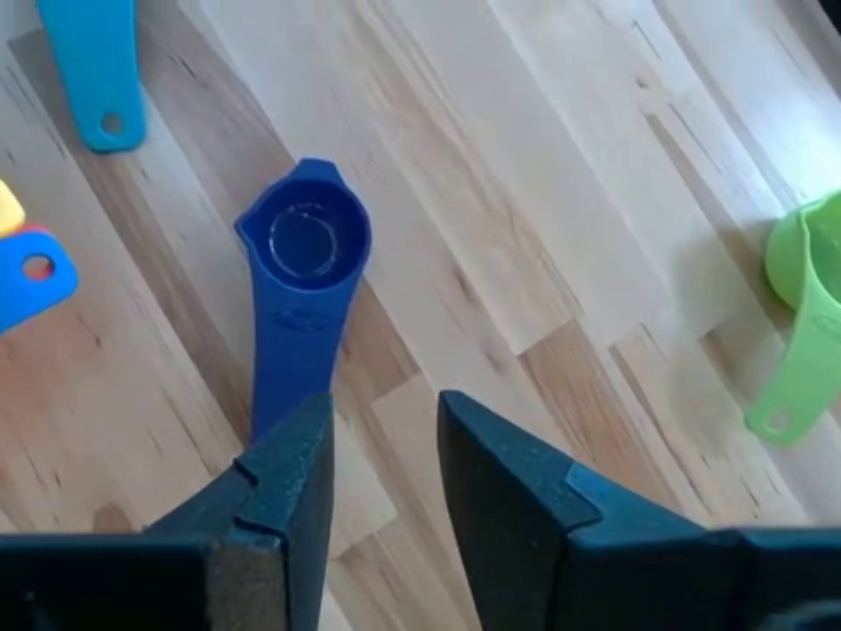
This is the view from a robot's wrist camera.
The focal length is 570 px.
After a horizontal flip of the picture, which one should I tell a viewer is the leftmost, the teal cup near [100, 62] or the small dark-blue cup near [302, 246]? Answer: the small dark-blue cup
After a left-right flip of the picture, where would the teal cup near [100, 62] sit relative to the small dark-blue cup near [302, 246]: left or right? Answer: right
